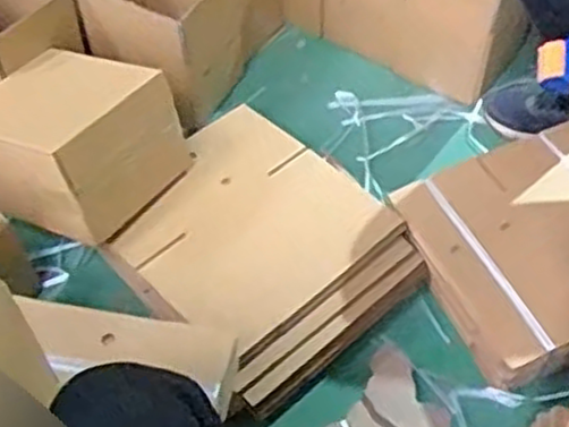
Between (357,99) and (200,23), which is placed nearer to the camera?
(200,23)

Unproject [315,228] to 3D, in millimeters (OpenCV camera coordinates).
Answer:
(43, 20, 1133)

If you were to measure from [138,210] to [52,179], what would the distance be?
13.4cm

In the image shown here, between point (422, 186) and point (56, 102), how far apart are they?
1.700ft

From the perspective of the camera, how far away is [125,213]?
3.613 feet

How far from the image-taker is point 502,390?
1.048 m

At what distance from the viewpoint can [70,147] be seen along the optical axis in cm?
101.9

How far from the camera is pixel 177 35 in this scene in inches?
46.21

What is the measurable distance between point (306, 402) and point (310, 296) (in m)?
0.134

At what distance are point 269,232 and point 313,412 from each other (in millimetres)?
249

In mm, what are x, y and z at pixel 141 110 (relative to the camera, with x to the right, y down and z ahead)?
(-190, -138, 1100)

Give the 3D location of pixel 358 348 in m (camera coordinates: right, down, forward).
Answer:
(0.098, 0.178, 1.088)

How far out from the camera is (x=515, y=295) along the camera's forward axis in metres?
1.071

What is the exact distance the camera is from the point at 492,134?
52.56 inches

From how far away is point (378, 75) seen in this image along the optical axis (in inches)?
56.77

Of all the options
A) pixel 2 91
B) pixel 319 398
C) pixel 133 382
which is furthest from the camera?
pixel 2 91

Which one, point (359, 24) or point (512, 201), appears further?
point (359, 24)

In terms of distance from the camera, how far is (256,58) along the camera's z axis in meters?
1.445

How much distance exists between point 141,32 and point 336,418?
0.610 metres

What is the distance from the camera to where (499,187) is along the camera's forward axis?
115.3 cm

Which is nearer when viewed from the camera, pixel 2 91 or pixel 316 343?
pixel 316 343

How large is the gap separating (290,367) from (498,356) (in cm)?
27.0

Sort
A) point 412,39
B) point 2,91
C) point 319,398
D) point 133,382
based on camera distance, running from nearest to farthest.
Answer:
point 133,382
point 319,398
point 2,91
point 412,39
